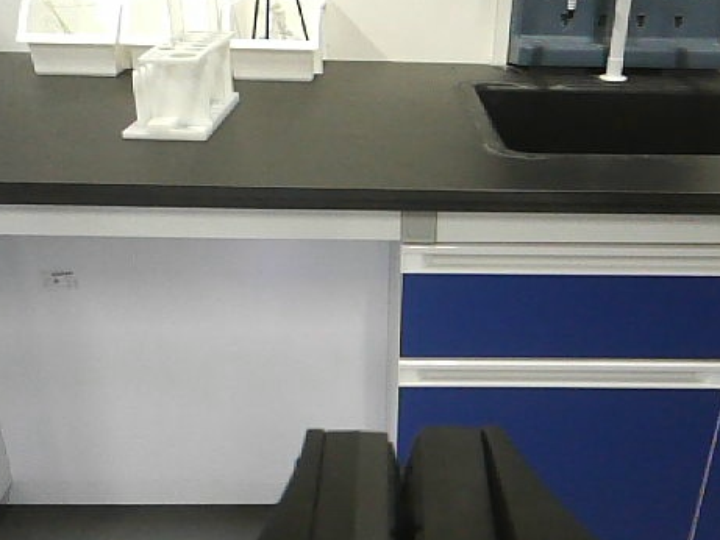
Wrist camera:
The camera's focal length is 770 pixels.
* **larger camera distance point (341, 175) or point (391, 7):** point (391, 7)
* **point (216, 395) observed depth:** 135 cm
* **point (86, 241) distance from lens:** 123 cm
* **point (661, 31)–point (341, 175) distance:** 88 cm
* **point (661, 31) observed depth:** 140 cm
* **point (484, 95) camera depth:** 127 cm
